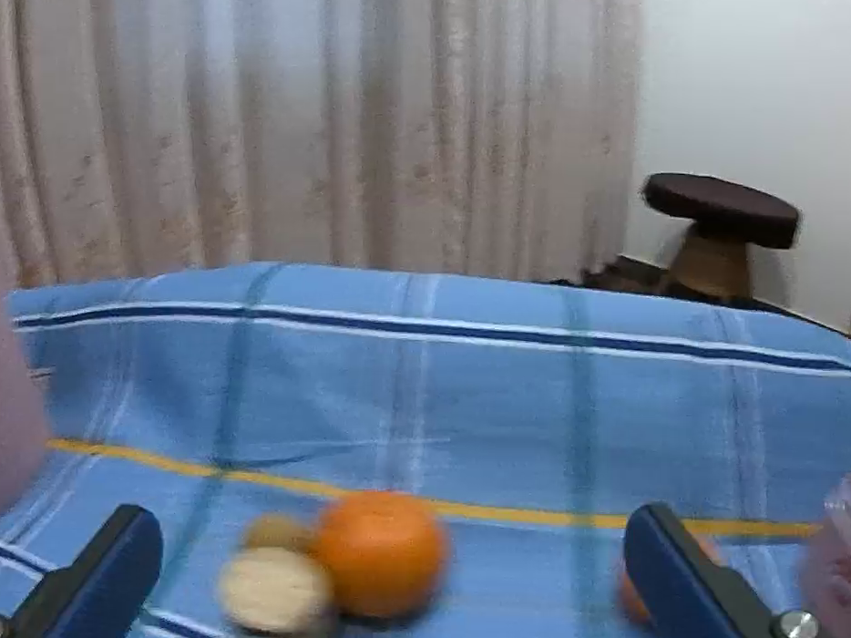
<question>I'm curious how wide the orange at [379, 547] is. (Unit: millimeters)</question>
<answer>45 millimeters.</answer>
